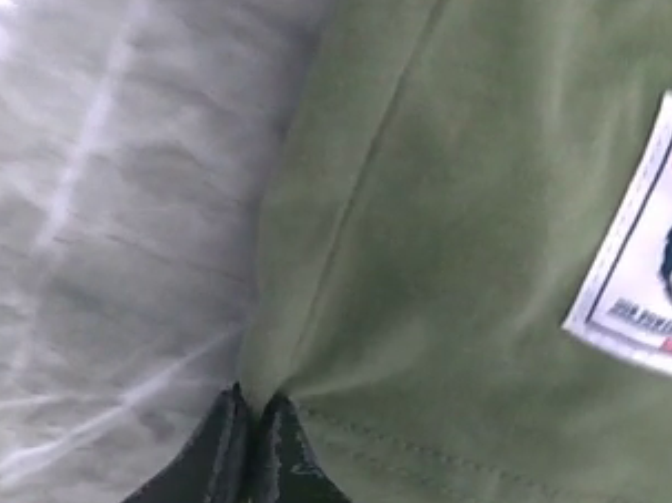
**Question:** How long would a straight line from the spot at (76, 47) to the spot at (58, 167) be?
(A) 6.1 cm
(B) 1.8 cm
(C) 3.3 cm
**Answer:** B

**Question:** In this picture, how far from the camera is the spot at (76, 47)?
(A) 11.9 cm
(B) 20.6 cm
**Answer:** A

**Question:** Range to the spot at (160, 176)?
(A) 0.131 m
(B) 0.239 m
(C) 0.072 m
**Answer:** A

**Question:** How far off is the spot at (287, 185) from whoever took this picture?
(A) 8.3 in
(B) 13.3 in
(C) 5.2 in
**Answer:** C

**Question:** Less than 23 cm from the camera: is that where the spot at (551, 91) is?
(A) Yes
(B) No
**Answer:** A

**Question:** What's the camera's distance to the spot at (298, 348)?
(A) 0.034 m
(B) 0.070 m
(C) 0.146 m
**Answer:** C

